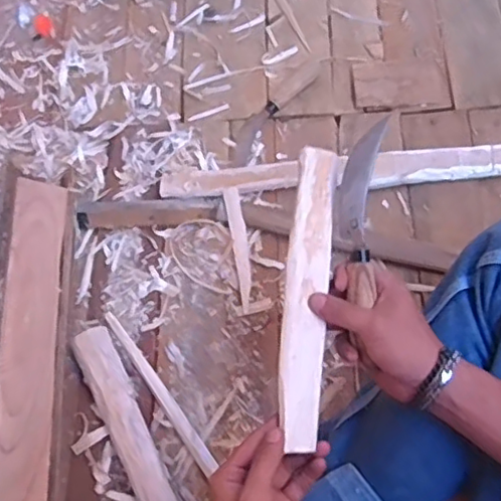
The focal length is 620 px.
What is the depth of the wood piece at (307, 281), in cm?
52.0
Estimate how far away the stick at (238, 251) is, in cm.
76.8
